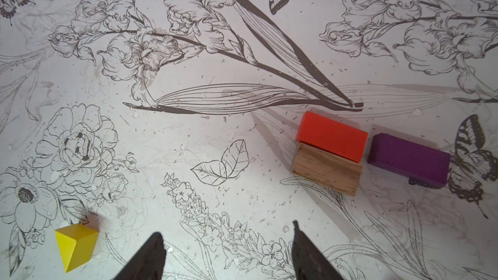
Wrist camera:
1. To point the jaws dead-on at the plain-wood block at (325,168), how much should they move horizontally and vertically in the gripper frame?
right 9.4 cm, down 2.9 cm
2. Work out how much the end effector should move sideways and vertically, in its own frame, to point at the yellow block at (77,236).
left 15.3 cm, down 9.4 cm
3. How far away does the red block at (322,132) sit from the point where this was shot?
20.0 cm
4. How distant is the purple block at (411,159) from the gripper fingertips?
19.5 cm
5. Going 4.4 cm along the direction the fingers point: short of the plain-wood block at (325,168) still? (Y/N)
Y
